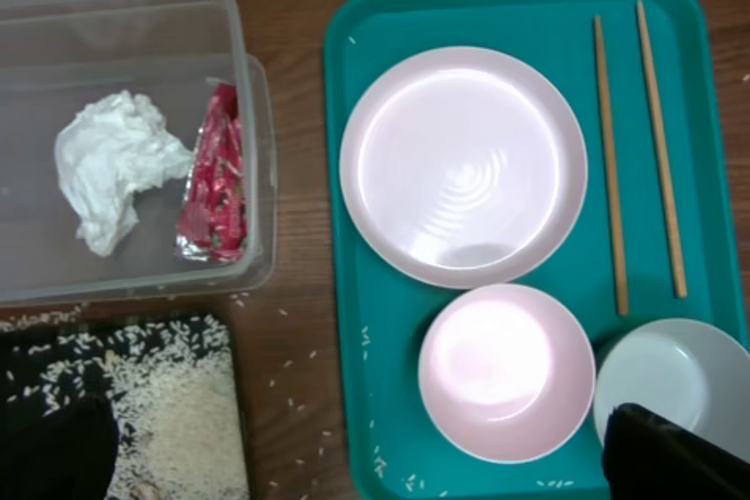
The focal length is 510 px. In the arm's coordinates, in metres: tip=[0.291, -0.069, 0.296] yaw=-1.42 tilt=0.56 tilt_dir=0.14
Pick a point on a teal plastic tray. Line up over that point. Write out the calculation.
Teal plastic tray: pixel (524, 19)
Spot straight below the gripper: (357, 330)
Gap right in the image ≈ 0.133 m
Gap up in the image ≈ 0.252 m
Image right, in the arm's axes = (cos(yaw), sin(yaw)) = (cos(-1.42), sin(-1.42)) = (0.150, -0.989)
Image up, in the arm's axes = (-sin(yaw), cos(yaw)) = (0.989, 0.150)
Move = gap right × image right + gap up × image up = 0.133 × (0.150, -0.989) + 0.252 × (0.989, 0.150) = (0.269, -0.094) m
Goal = tip + move = (0.291, -0.069) + (0.269, -0.094) = (0.560, -0.163) m
Distance to move = √(0.269² + (-0.094)²) = 0.285 m
Lined up to begin with (within 0.02 m)? 0.285 ≥ 0.02, so no
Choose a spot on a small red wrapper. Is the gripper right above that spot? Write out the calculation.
Small red wrapper: pixel (213, 217)
Spot straight below the gripper: (357, 330)
Gap right in the image ≈ -0.109 m
Gap up in the image ≈ 0.083 m
Image right, in the arm's axes = (cos(yaw), sin(yaw)) = (cos(-1.42), sin(-1.42)) = (0.150, -0.989)
Image up, in the arm's axes = (-sin(yaw), cos(yaw)) = (0.989, 0.150)
Move = gap right × image right + gap up × image up = -0.109 × (0.150, -0.989) + 0.083 × (0.989, 0.150) = (0.066, 0.120) m
Goal = tip + move = (0.291, -0.069) + (0.066, 0.120) = (0.357, 0.051) m
Distance to move = √(0.066² + 0.120²) = 0.137 m
Lined up (within 0.02 m)? 0.137 ≥ 0.02, so no
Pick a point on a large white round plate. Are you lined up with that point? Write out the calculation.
Large white round plate: pixel (464, 169)
Spot straight below the gripper: (357, 330)
Gap right in the image ≈ 0.083 m
Gap up in the image ≈ 0.126 m
Image right, in the arm's axes = (cos(yaw), sin(yaw)) = (cos(-1.42), sin(-1.42)) = (0.150, -0.989)
Image up, in the arm's axes = (-sin(yaw), cos(yaw)) = (0.989, 0.150)
Move = gap right × image right + gap up × image up = 0.083 × (0.150, -0.989) + 0.126 × (0.989, 0.150) = (0.137, -0.063) m
Goal = tip + move = (0.291, -0.069) + (0.137, -0.063) = (0.428, -0.132) m
Distance to move = √(0.137² + (-0.063)²) = 0.151 m
Lined up (within 0.02 m)? 0.151 ≥ 0.02, so no
